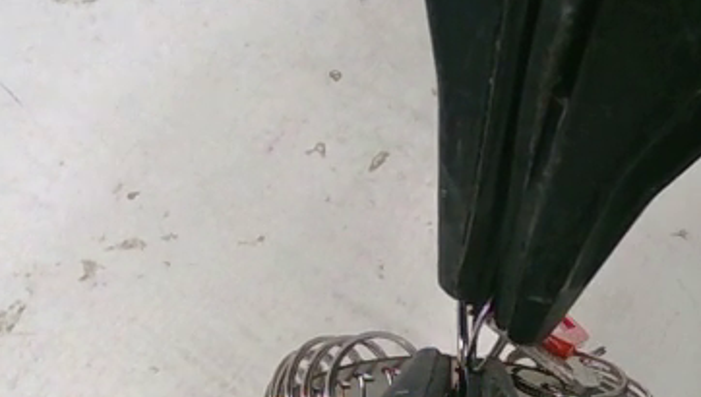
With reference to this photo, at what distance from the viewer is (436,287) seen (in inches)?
12.22

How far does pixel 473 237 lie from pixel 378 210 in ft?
0.702

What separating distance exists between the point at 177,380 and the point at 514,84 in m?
0.224

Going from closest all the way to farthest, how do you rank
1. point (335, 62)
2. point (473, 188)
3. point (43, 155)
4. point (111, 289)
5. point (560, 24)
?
point (560, 24) < point (473, 188) < point (111, 289) < point (43, 155) < point (335, 62)

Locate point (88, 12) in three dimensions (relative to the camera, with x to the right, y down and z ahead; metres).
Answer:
(-0.104, -0.075, 0.372)

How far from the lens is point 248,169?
1.100ft

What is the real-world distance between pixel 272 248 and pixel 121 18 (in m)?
0.124

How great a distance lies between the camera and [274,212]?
32.6 centimetres

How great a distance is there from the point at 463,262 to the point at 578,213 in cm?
2.4

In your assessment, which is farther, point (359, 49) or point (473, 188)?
point (359, 49)

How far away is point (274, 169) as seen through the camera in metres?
0.336

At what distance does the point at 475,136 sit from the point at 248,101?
10.09 inches

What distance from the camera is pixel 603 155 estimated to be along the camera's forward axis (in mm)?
91

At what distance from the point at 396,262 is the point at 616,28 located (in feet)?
0.783

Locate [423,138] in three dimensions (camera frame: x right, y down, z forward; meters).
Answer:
(0.031, -0.024, 0.344)

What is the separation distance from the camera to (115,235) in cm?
32.0

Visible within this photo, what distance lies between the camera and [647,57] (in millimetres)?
80

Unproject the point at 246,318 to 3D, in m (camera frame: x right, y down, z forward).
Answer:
(-0.035, 0.043, 0.304)

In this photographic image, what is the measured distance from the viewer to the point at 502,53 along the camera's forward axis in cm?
9.2

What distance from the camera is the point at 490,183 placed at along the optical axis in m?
0.106

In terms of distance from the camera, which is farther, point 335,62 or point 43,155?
point 335,62

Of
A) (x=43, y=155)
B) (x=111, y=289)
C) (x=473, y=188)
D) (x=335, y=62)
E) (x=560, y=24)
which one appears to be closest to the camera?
(x=560, y=24)

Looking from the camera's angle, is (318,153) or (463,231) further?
(318,153)
